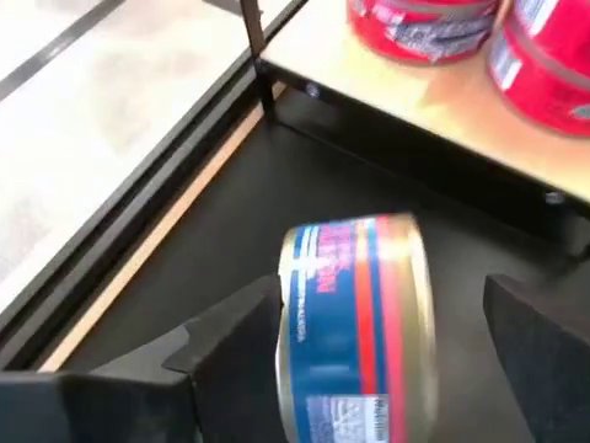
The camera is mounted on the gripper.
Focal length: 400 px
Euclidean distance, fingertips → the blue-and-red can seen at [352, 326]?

0.013 m.

